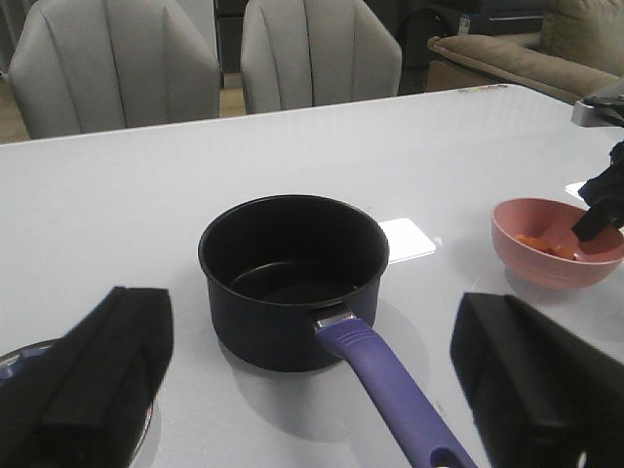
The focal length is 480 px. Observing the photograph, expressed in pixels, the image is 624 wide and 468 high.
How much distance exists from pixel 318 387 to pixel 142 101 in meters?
1.060

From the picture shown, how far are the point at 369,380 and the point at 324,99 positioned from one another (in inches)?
47.44

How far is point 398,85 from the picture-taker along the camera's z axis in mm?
1386

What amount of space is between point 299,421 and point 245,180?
40.5 centimetres

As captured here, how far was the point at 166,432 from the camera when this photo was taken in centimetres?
36.6

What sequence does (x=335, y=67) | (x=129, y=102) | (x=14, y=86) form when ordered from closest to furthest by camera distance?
(x=14, y=86), (x=129, y=102), (x=335, y=67)

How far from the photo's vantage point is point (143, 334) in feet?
0.282

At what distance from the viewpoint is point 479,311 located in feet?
0.312

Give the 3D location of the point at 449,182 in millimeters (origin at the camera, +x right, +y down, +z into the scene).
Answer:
(205, -44, 716)

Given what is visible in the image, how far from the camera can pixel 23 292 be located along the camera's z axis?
1.618ft

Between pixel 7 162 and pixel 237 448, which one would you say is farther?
pixel 7 162

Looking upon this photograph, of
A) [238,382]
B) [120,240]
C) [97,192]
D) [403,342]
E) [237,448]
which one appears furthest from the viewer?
[97,192]

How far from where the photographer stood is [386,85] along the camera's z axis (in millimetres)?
1380

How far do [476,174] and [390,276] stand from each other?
305 millimetres

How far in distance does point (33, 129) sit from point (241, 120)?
0.529 m

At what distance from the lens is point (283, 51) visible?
1.319 metres

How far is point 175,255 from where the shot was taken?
54.8 cm

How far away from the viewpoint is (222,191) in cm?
68.0

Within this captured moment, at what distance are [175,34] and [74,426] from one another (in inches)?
49.78

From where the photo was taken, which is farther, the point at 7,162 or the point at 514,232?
the point at 7,162

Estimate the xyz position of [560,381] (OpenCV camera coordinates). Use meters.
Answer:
(0.040, 0.027, 0.077)

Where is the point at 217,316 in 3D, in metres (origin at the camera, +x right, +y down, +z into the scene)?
(-0.083, 0.090, 0.416)

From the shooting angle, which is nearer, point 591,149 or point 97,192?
point 97,192
